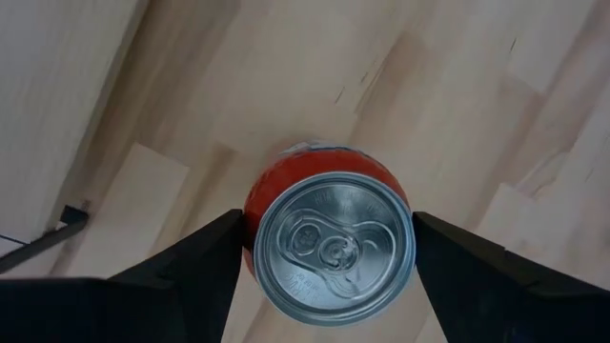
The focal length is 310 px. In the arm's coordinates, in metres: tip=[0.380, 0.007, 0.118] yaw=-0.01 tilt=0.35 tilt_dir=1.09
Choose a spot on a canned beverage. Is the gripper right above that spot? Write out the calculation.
Canned beverage: at (327, 211)
Spot straight below the gripper: (335, 228)
Gap right in the picture ≈ -0.006 m
Gap up in the picture ≈ 0.008 m
Picture right, in the arm's axes = (cos(yaw), sin(yaw)) = (cos(-0.01), sin(-0.01)) = (1.000, -0.010)
Picture up, in the arm's axes = (-sin(yaw), cos(yaw)) = (0.010, 1.000)
Move = gap right × picture right + gap up × picture up = -0.006 × (1.000, -0.010) + 0.008 × (0.010, 1.000) = (-0.006, 0.008) m
Target = tip + move = (0.380, 0.007) + (-0.006, 0.008) = (0.374, 0.015) m
Distance to move = √((-0.006)² + 0.008²) = 0.010 m
Lined up (within 0.02 m)? 0.010 < 0.02, so yes
